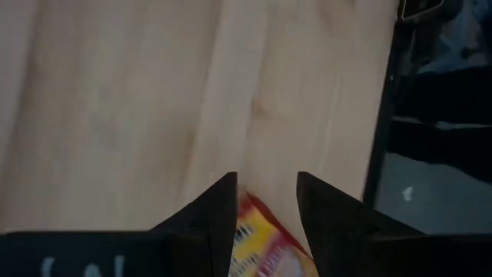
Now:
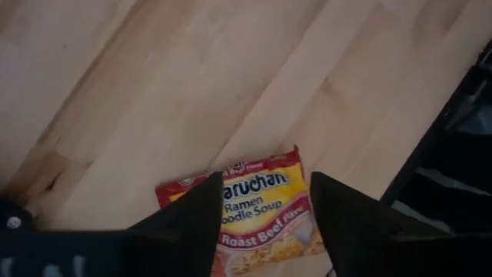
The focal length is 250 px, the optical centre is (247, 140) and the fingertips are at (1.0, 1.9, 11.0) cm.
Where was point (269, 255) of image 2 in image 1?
out of view
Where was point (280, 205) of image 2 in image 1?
[258, 256]
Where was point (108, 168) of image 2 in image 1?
out of view
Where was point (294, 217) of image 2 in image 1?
[275, 261]
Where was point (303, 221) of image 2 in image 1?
[286, 260]
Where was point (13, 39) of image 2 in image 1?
out of view
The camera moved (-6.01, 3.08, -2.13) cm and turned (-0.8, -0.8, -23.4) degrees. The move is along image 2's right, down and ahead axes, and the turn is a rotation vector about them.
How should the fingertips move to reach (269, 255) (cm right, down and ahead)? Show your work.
In image 1: out of view, so can't triangulate
Depth by eye ≈ 23.9 cm
Right of the camera = (x - centre x) × depth / focal length = (269 - 247) × 23.9 / 250 = 2.1 cm
Down from the camera = (y - centre y) × depth / focal length = (255 - 140) × 23.9 / 250 = 11.0 cm
Offset = (right, down, depth) - fingertips = (2.1, 11.0, 23.9) - (1.0, 1.9, 11.0) = (1.1, 9.1, 12.9) cm
Between the fingers? no
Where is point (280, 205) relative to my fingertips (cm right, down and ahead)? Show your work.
In image 1: (258, 256)
Lens distortion: small
With the camera's turn undone = (258, 256) rotated by (0.8, 0.8, 23.4) degrees = (215, 247)
Disparity in x = 215 - 280 = -65 px
Pixels from centre = 215 - 247 = -32 px
Depth = (focal length × move right - pixels from centre × move ahead) / disparity = (250 × (-6.01) - (-32) × (-2.13)) / (-65) = (-1502.5 - 68.16) / (-65) = -1570.66 / (-65) = 24.2 cm
Right of the camera = (x - centre x) × depth / focal length = (280 - 247) × 24.2 / 250 = 3.2 cm
Down from the camera = (y - centre y) × depth / focal length = (205 - 140) × 24.2 / 250 = 6.3 cm
Offset = (right, down, depth) - fingertips = (3.2, 6.3, 24.2) - (1.0, 1.9, 11.0) = (2.2, 4.4, 13.2) cm
Between the fingers? no
